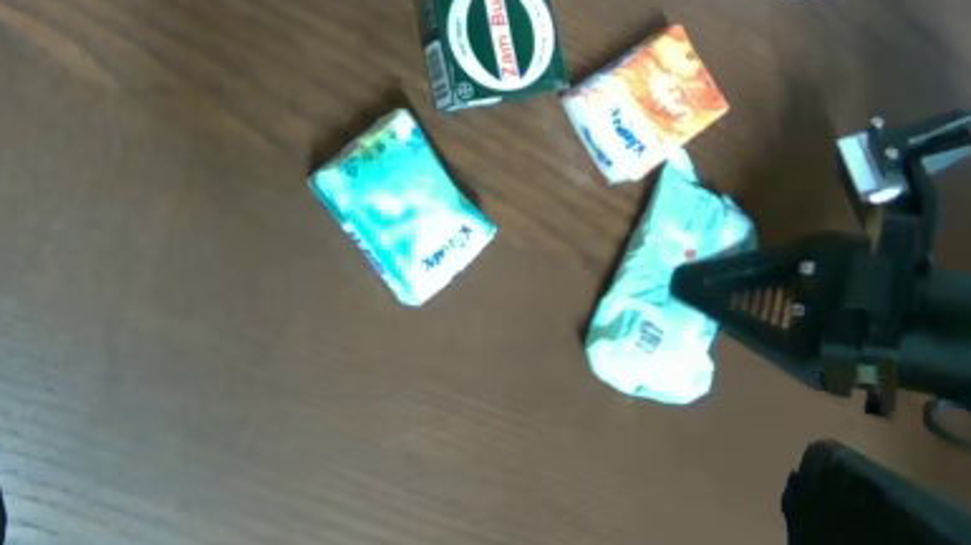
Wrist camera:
### If the end effector travels 20 centimetres straight along where it's pointed, does it stop short of the round label at [500, 21]?
yes

### If the end effector travels 16 centimetres straight along where it's pointed, does it stop short of the teal packet at [394, 200]?
yes

### How far to the left or right of where the gripper is pointing is the teal packet at [394, 200] in cm? Count left as positive.
-0.3

### Operator question: is the round label at [500, 21] on the right of the gripper?
yes

